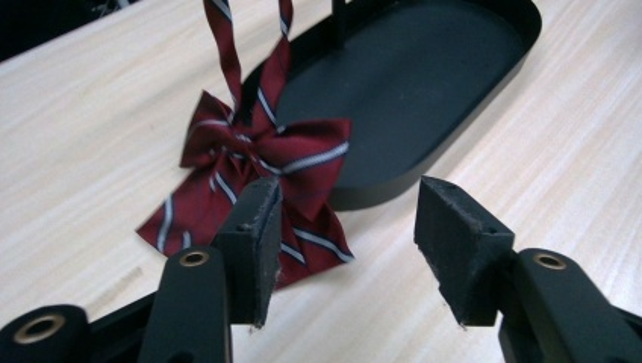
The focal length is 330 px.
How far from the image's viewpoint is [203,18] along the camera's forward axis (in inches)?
14.25

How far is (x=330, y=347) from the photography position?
0.178 m

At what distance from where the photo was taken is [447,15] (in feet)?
1.097

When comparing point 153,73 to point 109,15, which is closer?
point 153,73

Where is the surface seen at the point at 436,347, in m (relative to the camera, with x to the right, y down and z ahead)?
(0.062, 0.089, 0.176)

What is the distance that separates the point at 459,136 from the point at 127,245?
0.247 meters

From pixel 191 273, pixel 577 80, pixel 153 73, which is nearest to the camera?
pixel 191 273

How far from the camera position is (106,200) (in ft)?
0.777

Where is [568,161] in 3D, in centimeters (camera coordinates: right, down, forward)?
(17.9, -1.5, 23.6)

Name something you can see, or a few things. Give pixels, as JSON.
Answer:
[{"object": "maroon striped bow tie", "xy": [258, 171]}]

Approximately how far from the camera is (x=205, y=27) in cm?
35.2

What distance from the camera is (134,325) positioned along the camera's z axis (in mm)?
62

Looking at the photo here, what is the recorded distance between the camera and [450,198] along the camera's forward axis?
0.086 m

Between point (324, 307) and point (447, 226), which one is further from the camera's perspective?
point (324, 307)

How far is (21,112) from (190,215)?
0.211 metres

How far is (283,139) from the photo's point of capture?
7.52 inches

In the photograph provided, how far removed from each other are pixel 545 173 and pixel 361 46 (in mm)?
192

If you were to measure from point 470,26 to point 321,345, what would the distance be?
12.58 inches
